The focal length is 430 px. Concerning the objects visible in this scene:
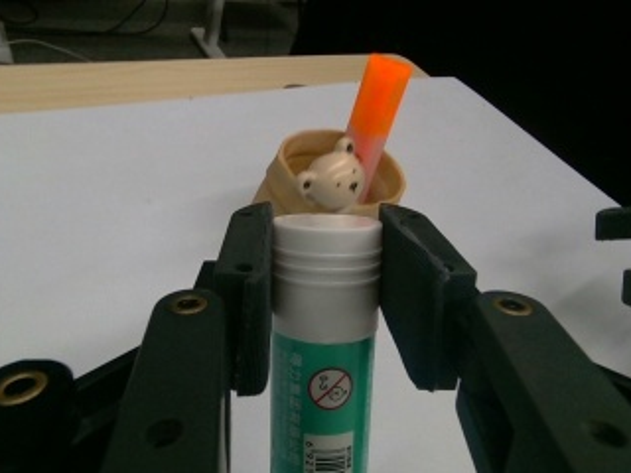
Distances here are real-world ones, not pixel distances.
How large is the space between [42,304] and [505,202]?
393mm

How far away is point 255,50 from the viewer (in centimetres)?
183.9

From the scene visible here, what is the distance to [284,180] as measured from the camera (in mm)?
223

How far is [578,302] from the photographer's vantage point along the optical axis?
0.35 meters

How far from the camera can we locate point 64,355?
200mm

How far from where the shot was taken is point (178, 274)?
25.1 cm

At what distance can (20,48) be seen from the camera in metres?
1.35

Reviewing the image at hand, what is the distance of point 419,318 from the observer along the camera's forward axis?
0.276 feet

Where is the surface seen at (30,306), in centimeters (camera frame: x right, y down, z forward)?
(-14.6, 3.6, 21.1)

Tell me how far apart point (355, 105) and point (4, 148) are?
9.10 inches

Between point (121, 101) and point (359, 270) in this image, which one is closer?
point (359, 270)

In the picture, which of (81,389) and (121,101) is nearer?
(81,389)

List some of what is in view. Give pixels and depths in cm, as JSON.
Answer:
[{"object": "green glue stick", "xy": [324, 334], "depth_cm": 9.4}, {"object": "bear cup", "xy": [332, 182], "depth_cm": 19.7}]

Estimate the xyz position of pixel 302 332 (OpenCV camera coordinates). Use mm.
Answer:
(-3, 21, 94)

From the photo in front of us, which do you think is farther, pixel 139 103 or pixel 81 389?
pixel 139 103

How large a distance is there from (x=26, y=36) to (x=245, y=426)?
1.71 meters

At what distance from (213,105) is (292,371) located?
328 millimetres

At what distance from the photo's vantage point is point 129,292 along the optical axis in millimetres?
233
